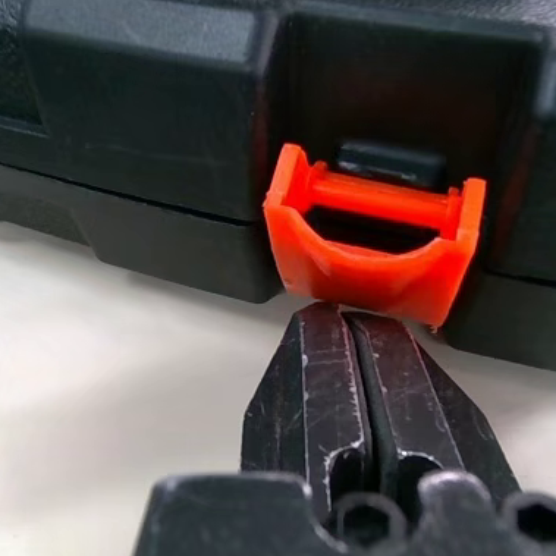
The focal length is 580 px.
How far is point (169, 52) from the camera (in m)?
0.077
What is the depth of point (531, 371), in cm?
10.5
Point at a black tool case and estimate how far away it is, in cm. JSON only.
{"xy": [104, 104], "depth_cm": 8.4}
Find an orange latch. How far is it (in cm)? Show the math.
Position in the image: (411, 285)
Edge pixels: (266, 217), (473, 255)
Apparent size = √((473 − 266)² + (255 − 217)²) = 210 px
Real size ≈ 2.8 cm
Distance from the camera = focal length × real size ÷ apparent size = 580 × 2.8 ÷ 210 = 7.7 cm
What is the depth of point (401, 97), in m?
0.078
